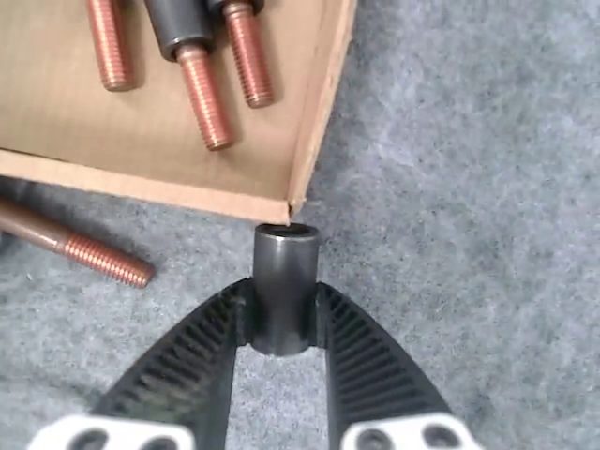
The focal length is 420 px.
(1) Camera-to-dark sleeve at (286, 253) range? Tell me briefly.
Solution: It's about 11.4 cm away.
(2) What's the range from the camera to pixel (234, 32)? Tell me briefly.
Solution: It's about 14.4 cm away.
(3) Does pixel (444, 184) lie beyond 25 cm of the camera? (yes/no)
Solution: no
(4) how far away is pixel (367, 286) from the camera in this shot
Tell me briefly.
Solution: It's roughly 15.9 cm from the lens.
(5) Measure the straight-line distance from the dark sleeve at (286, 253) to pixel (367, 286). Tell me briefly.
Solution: Approximately 5.6 cm.
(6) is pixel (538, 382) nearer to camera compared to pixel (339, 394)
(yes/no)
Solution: no
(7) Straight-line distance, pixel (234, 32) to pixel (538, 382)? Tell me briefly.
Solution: 16.8 cm or so.
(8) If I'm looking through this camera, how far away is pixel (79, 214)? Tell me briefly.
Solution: Estimated at 15.3 cm.
